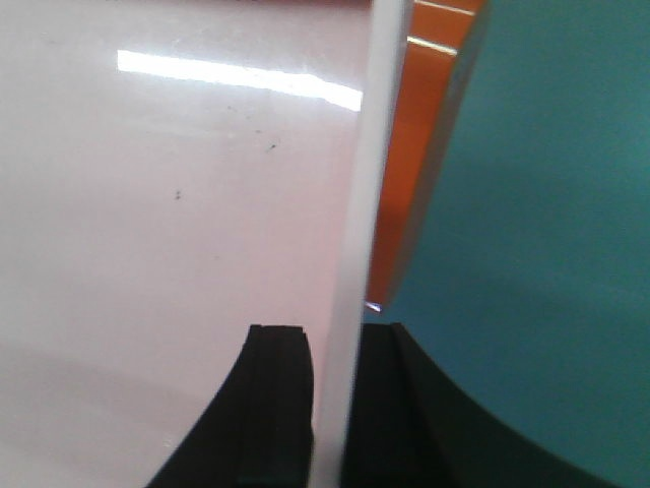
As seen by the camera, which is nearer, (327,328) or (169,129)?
(327,328)

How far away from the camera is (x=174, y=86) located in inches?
8.50

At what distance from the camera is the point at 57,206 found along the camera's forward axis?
0.220m

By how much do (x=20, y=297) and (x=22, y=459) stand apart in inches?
2.58

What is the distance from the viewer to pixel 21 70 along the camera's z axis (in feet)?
0.730

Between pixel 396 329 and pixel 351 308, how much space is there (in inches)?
0.46

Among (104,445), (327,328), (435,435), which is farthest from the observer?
(104,445)

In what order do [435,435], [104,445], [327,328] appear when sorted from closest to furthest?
[435,435], [327,328], [104,445]

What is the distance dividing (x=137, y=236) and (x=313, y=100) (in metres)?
0.093

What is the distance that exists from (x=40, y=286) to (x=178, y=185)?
75 millimetres

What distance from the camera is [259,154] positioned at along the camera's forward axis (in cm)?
21.0

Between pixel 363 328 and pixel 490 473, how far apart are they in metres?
0.044

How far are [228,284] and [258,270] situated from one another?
0.047 feet

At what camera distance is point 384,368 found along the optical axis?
9.4 centimetres

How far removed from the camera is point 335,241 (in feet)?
0.622

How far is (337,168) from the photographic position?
19.2 centimetres

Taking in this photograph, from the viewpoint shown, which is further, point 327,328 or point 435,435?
point 327,328

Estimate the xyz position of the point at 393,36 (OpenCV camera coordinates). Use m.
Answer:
(0.017, -0.046, 0.121)

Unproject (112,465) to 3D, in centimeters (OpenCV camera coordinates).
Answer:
(-8.4, 9.5, 20.6)

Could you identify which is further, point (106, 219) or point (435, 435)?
point (106, 219)

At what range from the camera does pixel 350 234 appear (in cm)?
11.7

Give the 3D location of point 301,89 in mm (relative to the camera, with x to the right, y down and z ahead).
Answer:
(-8, -57, 208)

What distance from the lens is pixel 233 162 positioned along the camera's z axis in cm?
21.1
